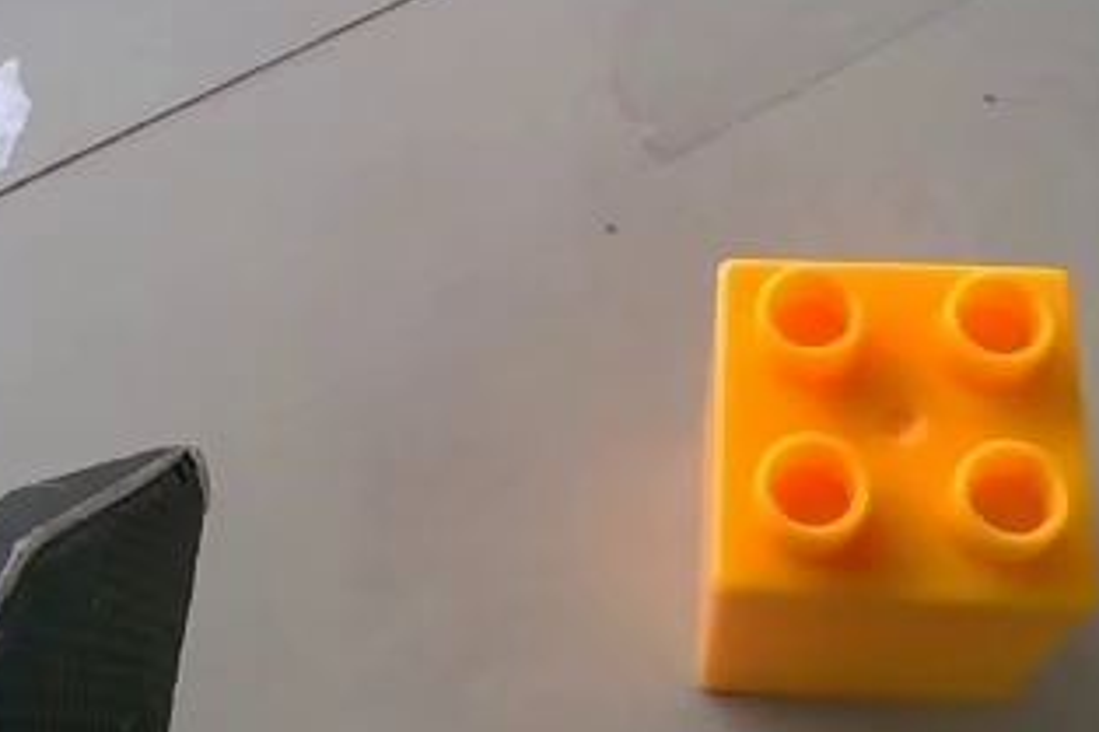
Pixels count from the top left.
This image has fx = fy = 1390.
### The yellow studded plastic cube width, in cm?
3.0 cm

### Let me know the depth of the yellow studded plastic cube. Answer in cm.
11.1 cm

